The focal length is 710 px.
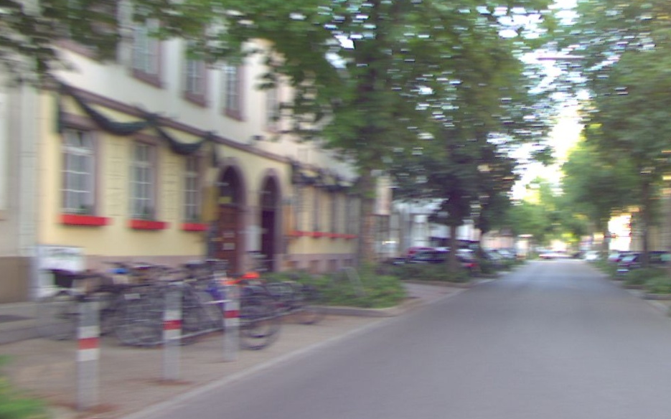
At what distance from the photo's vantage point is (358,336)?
11863 mm

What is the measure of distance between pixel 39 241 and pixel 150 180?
186 inches

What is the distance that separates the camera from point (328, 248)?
3208cm

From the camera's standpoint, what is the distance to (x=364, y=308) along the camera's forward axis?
51.3 ft

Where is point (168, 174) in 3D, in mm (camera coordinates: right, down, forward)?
(-4432, -876, 19468)

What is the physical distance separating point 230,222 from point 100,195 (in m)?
7.10

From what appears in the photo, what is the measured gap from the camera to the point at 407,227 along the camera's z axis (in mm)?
47732

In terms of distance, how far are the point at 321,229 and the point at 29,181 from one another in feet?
55.3

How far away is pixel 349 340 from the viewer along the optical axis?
1137 cm

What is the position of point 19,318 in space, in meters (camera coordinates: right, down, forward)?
(-5.04, 1.70, 11.67)

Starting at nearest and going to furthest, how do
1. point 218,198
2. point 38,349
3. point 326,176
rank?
point 38,349, point 218,198, point 326,176

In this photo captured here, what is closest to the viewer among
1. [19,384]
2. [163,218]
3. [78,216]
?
[19,384]

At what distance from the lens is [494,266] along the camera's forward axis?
139ft

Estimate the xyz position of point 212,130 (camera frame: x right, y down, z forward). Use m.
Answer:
(-3.63, -2.21, 21.60)

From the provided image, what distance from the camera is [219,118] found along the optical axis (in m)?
22.4

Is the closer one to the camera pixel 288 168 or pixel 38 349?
pixel 38 349

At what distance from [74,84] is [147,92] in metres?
2.84

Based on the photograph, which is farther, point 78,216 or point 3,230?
point 78,216

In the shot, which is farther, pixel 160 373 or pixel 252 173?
pixel 252 173

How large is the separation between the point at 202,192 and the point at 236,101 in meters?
3.90

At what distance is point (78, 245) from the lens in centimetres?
1542

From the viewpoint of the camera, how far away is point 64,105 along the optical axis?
51.1 feet

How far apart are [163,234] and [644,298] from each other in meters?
15.5
